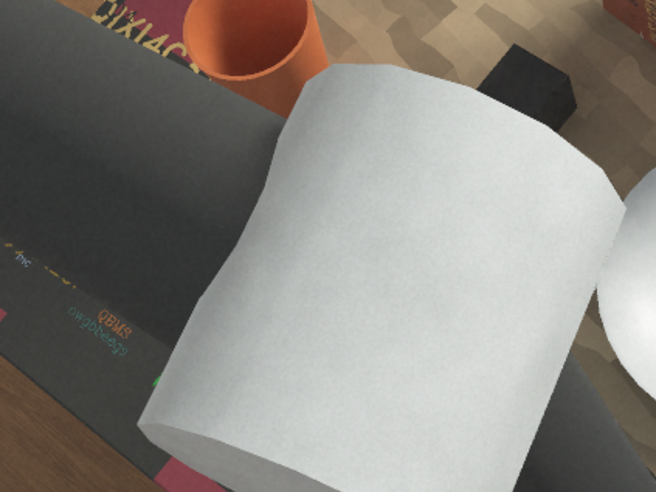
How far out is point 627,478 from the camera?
545 millimetres

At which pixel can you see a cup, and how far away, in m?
(256, 34), 1.082 m

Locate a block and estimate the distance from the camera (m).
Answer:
(531,87), 1.006 m

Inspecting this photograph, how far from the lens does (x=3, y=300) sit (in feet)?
3.617

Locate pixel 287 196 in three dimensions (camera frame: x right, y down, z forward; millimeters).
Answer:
(-11, -13, 420)

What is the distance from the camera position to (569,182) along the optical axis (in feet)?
1.365

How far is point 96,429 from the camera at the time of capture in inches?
41.08

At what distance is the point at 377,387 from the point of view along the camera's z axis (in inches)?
15.31

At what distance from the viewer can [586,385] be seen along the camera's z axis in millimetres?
508

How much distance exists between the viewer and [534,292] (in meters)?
0.409

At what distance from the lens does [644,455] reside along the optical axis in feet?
3.075
